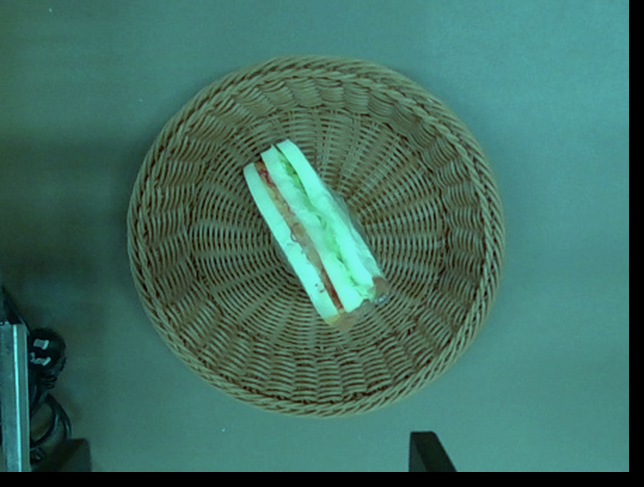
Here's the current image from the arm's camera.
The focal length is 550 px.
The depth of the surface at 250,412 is 0.528 m.
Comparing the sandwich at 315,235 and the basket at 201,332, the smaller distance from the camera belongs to the sandwich.
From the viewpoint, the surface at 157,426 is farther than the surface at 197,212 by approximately 0.072 m.
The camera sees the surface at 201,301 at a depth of 0.477 m.
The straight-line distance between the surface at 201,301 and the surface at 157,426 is 0.155 m.
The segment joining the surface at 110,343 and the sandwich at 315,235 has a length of 0.258 m.
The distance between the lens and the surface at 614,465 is 0.530 m.
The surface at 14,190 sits 0.477 m from the camera.
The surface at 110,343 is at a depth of 0.513 m.
